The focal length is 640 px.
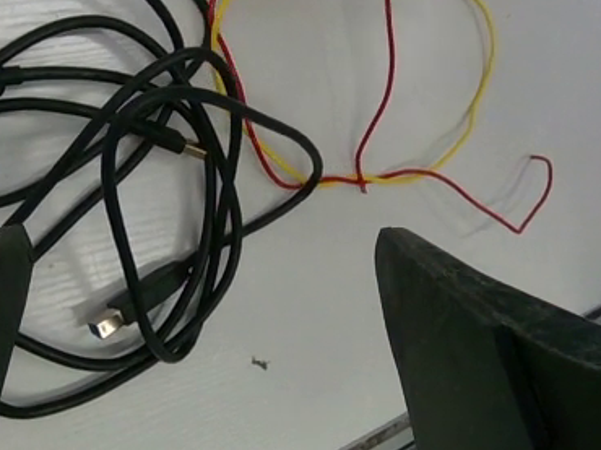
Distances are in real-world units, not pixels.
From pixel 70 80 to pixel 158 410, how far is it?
161 millimetres

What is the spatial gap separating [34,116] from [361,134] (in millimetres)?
188

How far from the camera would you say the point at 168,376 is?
0.309 m

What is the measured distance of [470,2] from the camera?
42.2cm

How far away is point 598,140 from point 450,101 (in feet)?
0.602

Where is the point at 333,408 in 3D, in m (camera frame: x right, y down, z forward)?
(0.018, 0.105, 0.381)

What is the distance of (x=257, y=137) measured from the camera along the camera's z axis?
0.325 m

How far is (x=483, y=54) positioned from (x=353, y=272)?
0.583 ft

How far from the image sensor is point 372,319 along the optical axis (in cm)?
39.4

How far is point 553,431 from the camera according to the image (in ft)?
0.255

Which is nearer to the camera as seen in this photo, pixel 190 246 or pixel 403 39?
pixel 190 246

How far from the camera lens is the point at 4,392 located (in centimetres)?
26.0

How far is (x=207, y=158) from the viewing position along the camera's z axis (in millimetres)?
295

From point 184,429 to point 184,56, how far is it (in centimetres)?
18.3

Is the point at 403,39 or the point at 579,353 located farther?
the point at 403,39

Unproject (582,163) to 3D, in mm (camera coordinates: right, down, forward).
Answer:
(220, -50, 523)

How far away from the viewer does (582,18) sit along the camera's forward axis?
19.90 inches

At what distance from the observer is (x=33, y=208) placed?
245 mm

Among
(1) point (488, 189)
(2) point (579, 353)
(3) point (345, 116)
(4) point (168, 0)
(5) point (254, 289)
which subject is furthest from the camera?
(1) point (488, 189)

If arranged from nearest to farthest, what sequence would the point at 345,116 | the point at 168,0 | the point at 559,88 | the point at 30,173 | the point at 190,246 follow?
the point at 30,173
the point at 168,0
the point at 190,246
the point at 345,116
the point at 559,88

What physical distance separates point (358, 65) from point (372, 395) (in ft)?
0.647

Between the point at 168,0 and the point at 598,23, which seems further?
the point at 598,23

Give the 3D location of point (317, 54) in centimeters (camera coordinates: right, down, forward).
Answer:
(0.9, -9.3, 34.5)
